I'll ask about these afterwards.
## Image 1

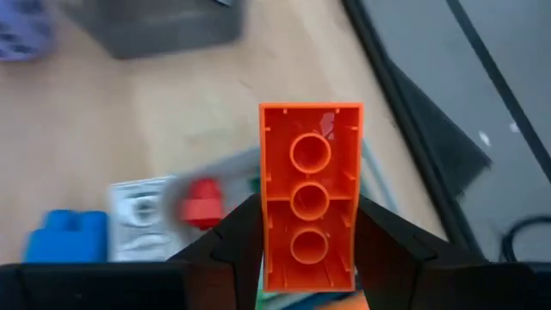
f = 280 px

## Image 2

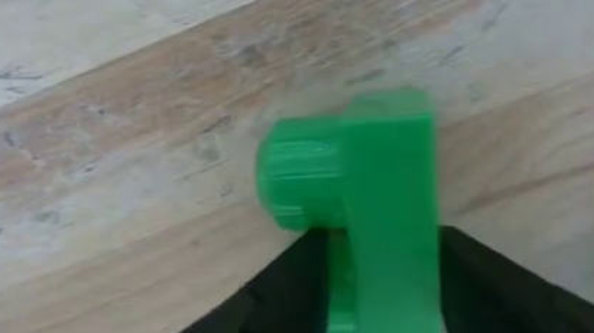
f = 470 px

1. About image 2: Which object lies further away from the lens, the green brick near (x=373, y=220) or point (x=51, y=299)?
point (x=51, y=299)
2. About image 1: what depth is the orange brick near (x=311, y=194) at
9.7 cm
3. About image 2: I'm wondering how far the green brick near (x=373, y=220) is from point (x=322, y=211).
1.2 cm
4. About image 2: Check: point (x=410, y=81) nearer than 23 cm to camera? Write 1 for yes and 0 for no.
1
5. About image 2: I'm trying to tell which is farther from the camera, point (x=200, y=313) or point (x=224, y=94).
point (x=200, y=313)
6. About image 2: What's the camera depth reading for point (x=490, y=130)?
11.2 cm
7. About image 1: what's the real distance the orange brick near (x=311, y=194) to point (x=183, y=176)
16.4 cm
